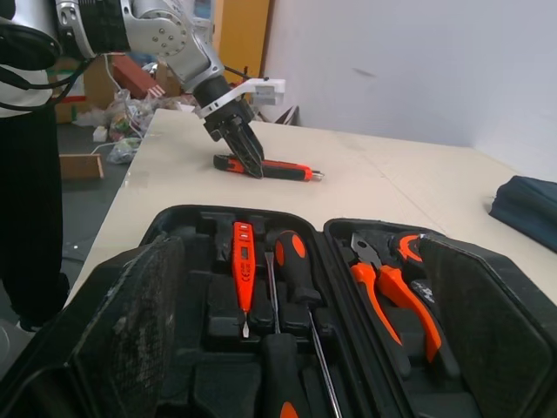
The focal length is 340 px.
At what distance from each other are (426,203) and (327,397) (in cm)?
37.9

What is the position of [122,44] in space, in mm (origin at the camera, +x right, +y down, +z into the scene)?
(-167, -175, 358)

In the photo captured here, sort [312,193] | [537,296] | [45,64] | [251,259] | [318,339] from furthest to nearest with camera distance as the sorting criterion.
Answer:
[312,193] → [45,64] → [251,259] → [318,339] → [537,296]

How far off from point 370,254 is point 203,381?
184 millimetres

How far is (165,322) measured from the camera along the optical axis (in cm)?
7.8

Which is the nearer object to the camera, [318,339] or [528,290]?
[528,290]

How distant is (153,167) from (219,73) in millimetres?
143

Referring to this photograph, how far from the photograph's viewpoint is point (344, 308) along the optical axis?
23.2 centimetres

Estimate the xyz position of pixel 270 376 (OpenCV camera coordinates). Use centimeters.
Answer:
(-0.5, 9.0, 18.3)

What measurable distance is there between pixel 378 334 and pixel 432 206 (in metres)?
0.33

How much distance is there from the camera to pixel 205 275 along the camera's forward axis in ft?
0.86

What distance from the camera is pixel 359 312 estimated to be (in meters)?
0.23

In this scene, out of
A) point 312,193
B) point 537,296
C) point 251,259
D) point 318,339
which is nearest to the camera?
point 537,296

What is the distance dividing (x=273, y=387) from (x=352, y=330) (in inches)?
2.56

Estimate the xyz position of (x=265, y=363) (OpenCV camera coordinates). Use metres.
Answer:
(-0.008, 0.086, 0.191)

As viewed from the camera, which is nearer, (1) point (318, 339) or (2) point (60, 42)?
(1) point (318, 339)

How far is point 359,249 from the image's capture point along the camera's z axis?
0.31 meters

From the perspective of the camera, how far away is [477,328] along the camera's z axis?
71 mm

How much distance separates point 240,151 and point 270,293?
24.0 centimetres

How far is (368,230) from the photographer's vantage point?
344 mm

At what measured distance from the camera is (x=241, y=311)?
0.22 m

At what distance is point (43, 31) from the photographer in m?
0.31

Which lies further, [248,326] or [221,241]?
[221,241]
